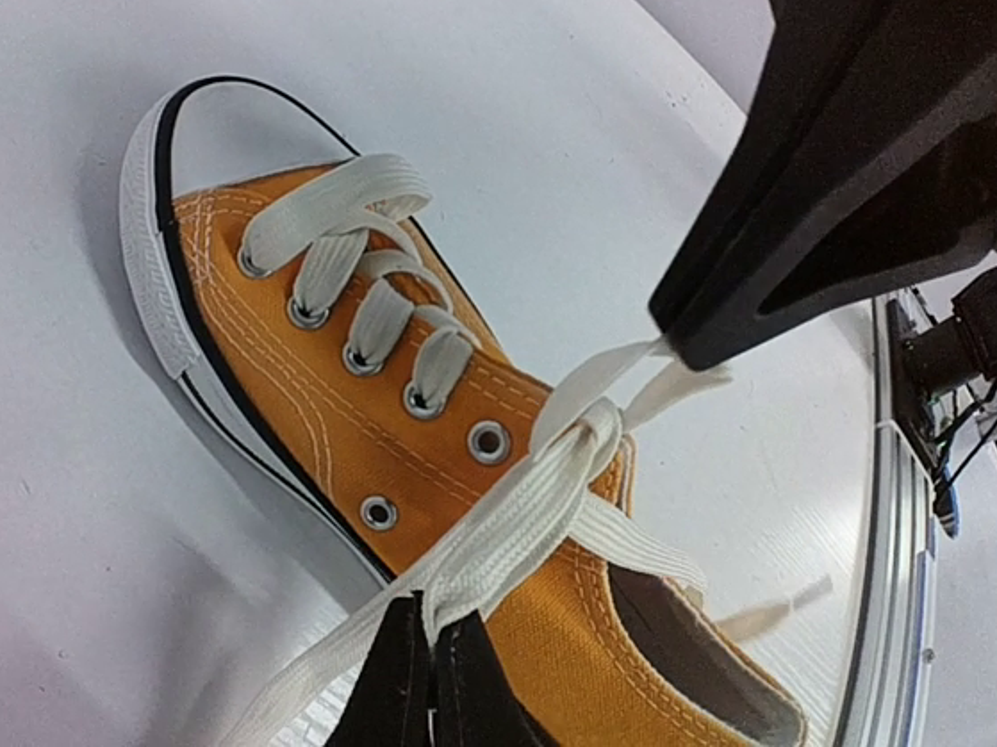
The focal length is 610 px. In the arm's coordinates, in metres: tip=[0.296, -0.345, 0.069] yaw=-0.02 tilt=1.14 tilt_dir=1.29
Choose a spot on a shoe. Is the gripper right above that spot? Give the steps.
Shoe: pixel (304, 311)
Going straight down, the gripper lands at: (322, 636)
Offset right in the picture ≈ -0.024 m
Offset up in the picture ≈ 0.068 m
Picture right, in the arm's axes = (cos(yaw), sin(yaw)) = (cos(-0.02), sin(-0.02)) = (1.000, -0.020)
Picture up, in the arm's axes = (-sin(yaw), cos(yaw)) = (0.020, 1.000)
Move = offset right · picture right + offset up · picture up = -0.024 · (1.000, -0.020) + 0.068 · (0.020, 1.000) = (-0.023, 0.068) m
Goal = tip + move = (0.296, -0.345) + (-0.023, 0.068) = (0.273, -0.277) m
Distance to move = √((-0.023)² + 0.068²) = 0.072 m
Lined up (within 0.02 m)? 0.072 ≥ 0.02, so no
